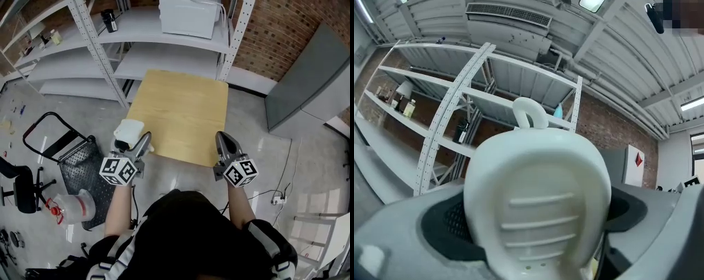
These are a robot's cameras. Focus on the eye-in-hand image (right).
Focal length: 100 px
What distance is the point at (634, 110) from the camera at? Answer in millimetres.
I'd estimate 1431 mm.
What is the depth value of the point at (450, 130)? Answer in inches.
Around 48.1 in.
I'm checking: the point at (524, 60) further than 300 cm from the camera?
no
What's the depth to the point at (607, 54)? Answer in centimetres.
That's 100.8 cm.
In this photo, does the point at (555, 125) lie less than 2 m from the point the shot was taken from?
yes
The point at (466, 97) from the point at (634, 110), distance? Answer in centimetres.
About 277.3 cm, straight-line.
